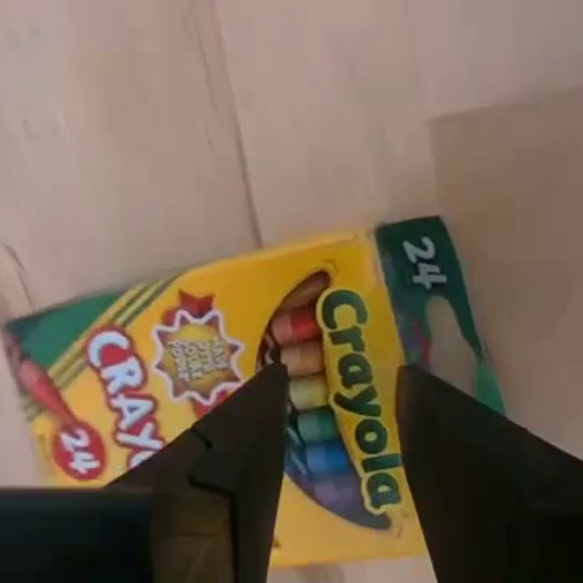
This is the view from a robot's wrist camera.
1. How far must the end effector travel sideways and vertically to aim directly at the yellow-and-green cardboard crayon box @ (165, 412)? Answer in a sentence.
Move 1.7 inches left and 0.4 inches down.
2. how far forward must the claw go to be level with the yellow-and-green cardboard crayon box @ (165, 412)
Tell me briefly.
Roughly 0.3 inches ahead of the tips.
